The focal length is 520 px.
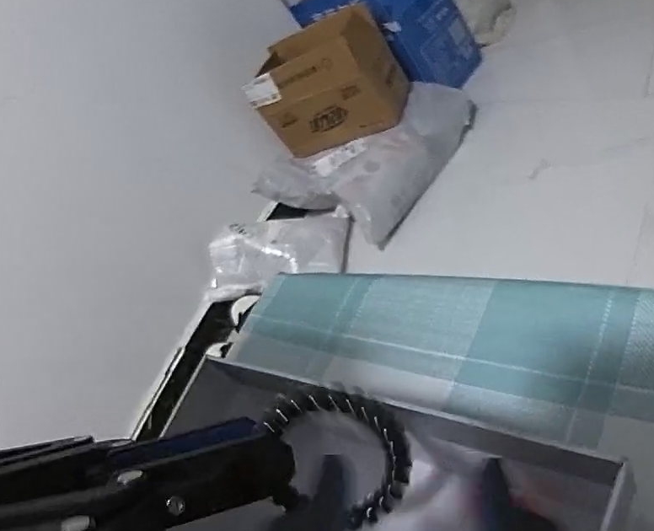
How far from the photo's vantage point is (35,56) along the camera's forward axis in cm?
79.4

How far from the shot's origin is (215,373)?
0.743 feet

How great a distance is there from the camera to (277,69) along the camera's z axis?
96.8cm

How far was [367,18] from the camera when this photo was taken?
987 millimetres

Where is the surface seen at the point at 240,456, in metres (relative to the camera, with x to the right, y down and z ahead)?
(-0.024, 0.050, 0.132)

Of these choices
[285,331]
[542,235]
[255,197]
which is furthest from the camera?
[255,197]

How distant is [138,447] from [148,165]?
3.009 ft

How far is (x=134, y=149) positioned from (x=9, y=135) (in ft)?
0.847

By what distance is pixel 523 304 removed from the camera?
8.68 inches

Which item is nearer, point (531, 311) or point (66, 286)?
point (531, 311)

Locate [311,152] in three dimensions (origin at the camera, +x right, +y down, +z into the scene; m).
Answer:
(-0.038, -0.242, 1.103)

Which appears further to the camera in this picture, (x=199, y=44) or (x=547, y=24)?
(x=547, y=24)

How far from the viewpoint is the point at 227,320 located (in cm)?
104.5

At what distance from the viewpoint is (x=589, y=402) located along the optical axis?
174mm

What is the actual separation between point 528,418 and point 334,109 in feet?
2.957

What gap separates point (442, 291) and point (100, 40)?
923 mm

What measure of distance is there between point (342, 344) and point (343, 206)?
74.7 centimetres

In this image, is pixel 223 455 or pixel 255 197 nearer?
pixel 223 455

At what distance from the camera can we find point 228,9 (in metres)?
1.057

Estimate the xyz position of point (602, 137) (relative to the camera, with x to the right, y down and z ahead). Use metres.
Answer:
(0.494, -0.252, 0.844)

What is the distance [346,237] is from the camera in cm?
105.4

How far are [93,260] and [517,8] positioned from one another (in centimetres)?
134.6

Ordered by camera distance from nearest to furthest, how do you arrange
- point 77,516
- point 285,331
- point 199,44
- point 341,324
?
point 77,516, point 341,324, point 285,331, point 199,44
